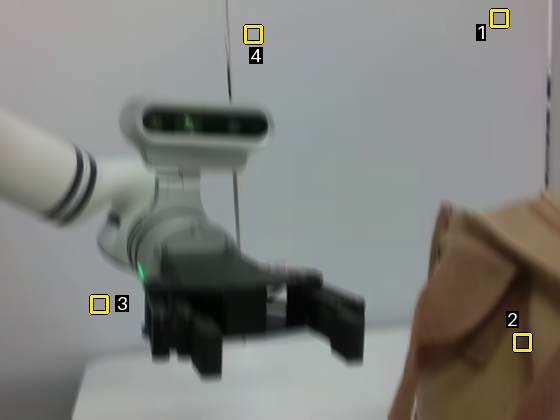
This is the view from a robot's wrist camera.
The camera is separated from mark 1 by 86.4 cm.
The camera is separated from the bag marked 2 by 36.5 cm.
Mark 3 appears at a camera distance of 83.4 cm.
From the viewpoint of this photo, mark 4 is 82.9 cm away.
